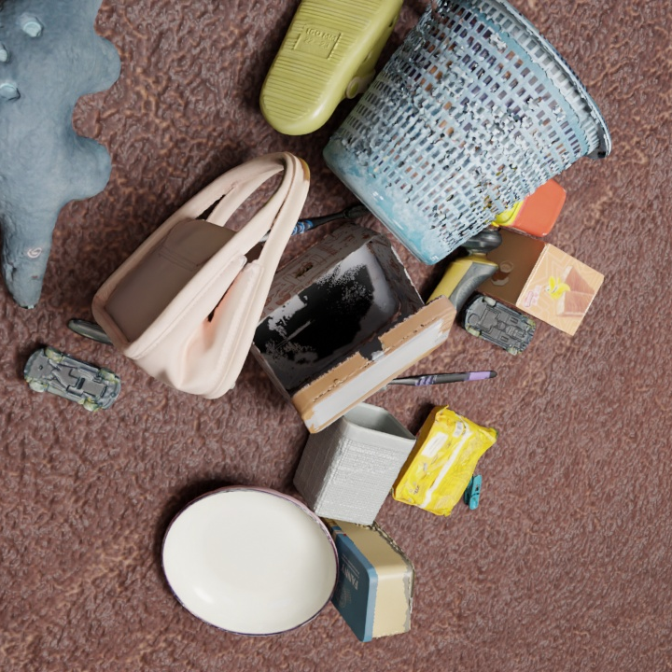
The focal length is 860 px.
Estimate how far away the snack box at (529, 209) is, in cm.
93.1
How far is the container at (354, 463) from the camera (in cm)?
94.7
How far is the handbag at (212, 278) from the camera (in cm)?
76.6
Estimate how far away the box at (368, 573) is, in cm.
93.8
